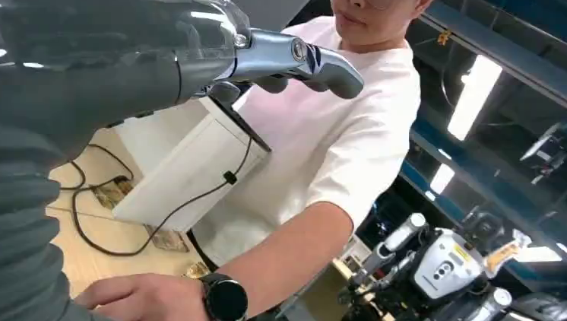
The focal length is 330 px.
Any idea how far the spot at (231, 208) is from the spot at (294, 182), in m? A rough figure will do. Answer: Around 0.17 m.
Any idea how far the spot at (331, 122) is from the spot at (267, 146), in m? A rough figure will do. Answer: Around 0.15 m.
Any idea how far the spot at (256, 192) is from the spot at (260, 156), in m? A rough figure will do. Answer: Around 0.09 m.
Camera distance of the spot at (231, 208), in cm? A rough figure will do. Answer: 78 cm from the camera.
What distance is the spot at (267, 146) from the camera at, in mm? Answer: About 726 mm.
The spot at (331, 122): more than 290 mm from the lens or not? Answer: yes
